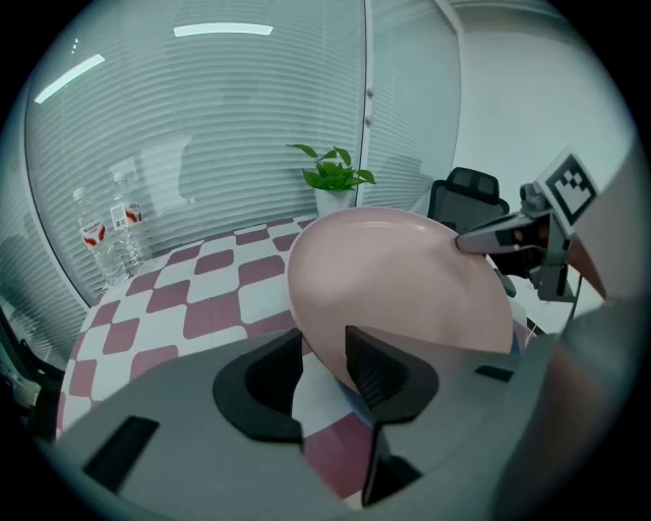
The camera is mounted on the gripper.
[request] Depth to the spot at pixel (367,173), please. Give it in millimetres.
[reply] About 407mm.
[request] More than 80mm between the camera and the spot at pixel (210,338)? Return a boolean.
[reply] True
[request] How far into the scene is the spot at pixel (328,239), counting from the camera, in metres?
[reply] About 0.164m.
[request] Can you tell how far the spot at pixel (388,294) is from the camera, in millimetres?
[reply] About 149mm.
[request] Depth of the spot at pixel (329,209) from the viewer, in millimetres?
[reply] About 405mm.
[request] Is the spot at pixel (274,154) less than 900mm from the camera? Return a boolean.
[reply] True
